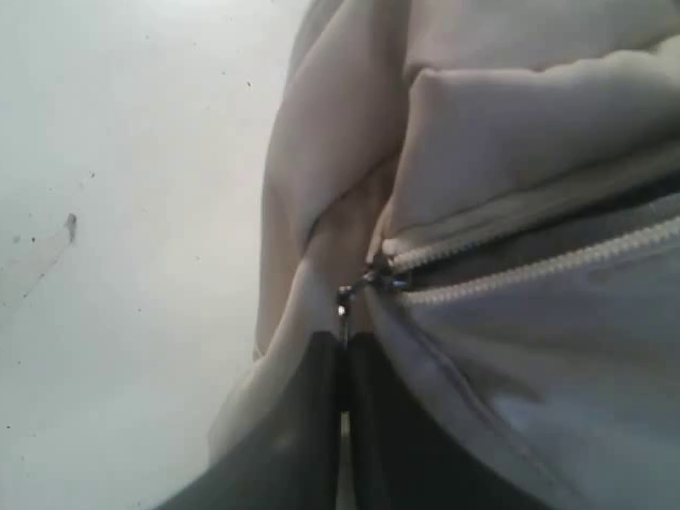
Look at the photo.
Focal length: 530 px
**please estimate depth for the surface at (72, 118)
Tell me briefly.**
About 0.297 m.

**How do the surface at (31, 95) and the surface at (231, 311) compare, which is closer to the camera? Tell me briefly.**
Looks like the surface at (231, 311).

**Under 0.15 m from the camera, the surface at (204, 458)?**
no

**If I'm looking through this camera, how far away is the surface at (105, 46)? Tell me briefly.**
It's 0.312 m away.

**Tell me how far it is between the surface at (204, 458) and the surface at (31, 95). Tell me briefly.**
I get 0.228 m.

